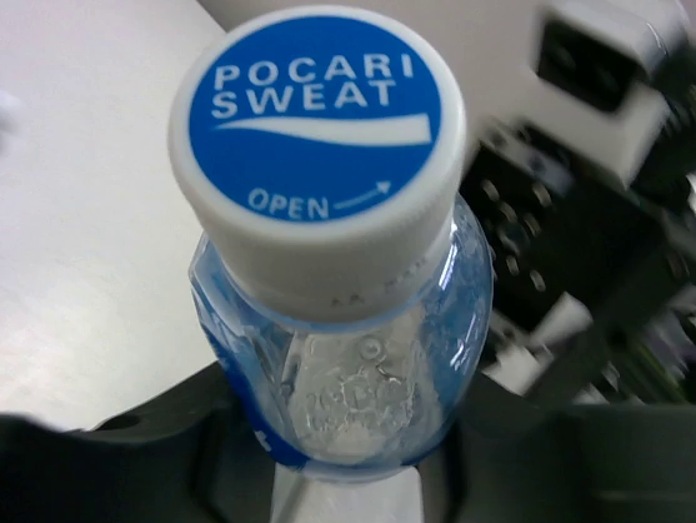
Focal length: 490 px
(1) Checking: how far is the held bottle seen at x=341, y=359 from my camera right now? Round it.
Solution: approximately 8 centimetres
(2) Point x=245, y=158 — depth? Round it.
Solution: approximately 6 centimetres
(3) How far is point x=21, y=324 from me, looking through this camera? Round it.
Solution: approximately 35 centimetres
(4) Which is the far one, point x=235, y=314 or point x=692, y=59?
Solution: point x=692, y=59
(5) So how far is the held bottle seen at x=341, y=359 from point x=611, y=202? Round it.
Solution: approximately 17 centimetres
